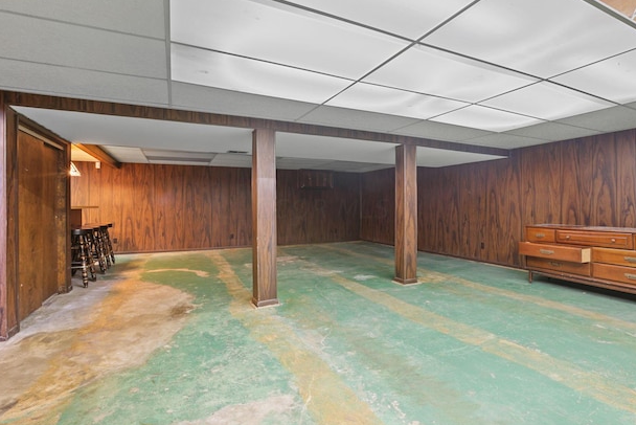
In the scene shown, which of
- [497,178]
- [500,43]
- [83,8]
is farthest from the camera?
[497,178]

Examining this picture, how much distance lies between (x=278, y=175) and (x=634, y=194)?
23.3ft

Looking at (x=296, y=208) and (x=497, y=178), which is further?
(x=296, y=208)

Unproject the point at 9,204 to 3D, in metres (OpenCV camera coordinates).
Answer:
(-2.70, -0.07, 2.71)

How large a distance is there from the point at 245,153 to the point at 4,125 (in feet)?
9.57

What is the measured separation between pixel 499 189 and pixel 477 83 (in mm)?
3895

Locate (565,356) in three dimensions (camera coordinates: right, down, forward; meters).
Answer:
(1.81, 1.05, 2.22)

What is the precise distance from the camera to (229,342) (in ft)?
8.31

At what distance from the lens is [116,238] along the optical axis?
719 cm

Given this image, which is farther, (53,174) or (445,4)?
(53,174)

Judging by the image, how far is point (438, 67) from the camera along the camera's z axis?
6.93ft

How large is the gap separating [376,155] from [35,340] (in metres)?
4.78

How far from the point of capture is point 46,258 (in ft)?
11.9

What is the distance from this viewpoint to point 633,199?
3.94 m

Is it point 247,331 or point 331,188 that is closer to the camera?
point 247,331

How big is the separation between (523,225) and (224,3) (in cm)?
566

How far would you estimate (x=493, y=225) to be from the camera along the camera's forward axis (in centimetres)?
571

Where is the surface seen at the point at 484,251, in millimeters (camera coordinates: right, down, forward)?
(3249, 759, 5889)

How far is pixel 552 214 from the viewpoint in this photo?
4.81 m

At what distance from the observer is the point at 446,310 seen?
10.6ft

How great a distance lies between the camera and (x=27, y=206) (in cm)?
313

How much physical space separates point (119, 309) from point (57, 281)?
1325 mm

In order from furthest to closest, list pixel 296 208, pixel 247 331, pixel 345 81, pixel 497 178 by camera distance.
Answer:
pixel 296 208, pixel 497 178, pixel 247 331, pixel 345 81
